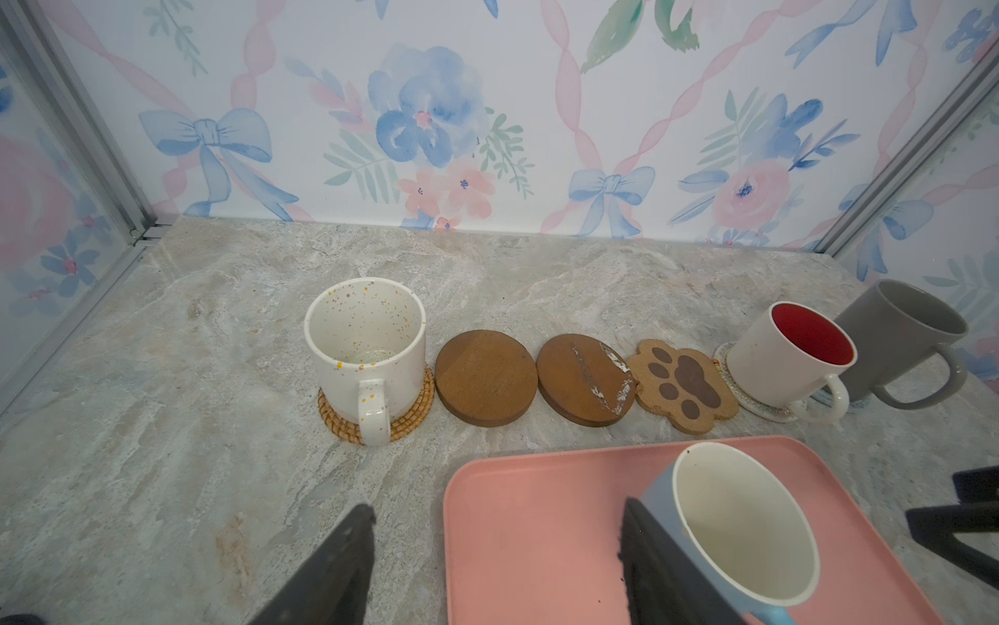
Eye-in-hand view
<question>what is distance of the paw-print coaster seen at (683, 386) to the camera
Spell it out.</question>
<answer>Forty centimetres</answer>
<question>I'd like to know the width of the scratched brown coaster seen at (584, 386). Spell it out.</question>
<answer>Eleven centimetres</answer>
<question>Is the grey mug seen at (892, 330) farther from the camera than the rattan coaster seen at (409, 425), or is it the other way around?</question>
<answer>The grey mug</answer>
